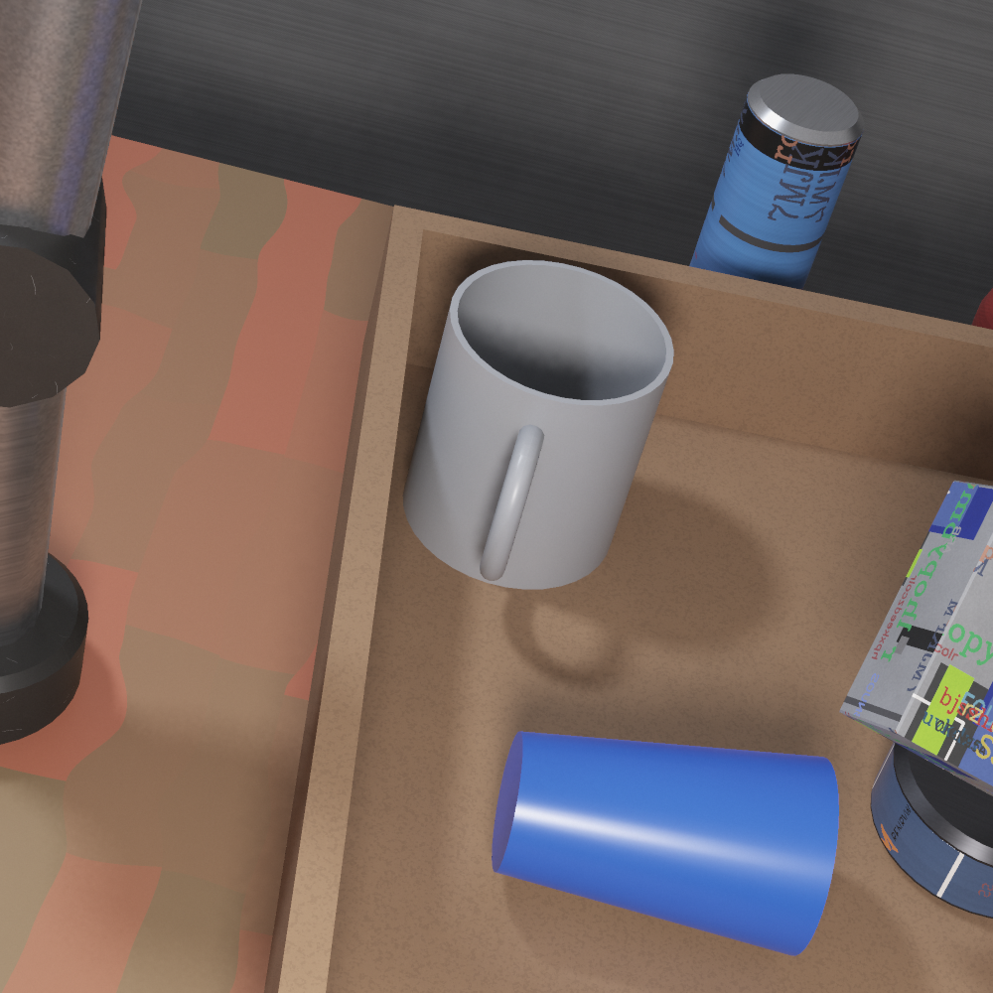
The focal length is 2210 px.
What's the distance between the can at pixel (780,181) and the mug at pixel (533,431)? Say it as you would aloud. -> two hundred six millimetres
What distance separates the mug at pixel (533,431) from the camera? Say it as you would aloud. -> eight hundred thirty millimetres
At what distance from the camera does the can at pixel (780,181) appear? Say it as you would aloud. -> nine hundred sixty-three millimetres
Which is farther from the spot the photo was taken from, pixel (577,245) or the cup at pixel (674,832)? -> pixel (577,245)
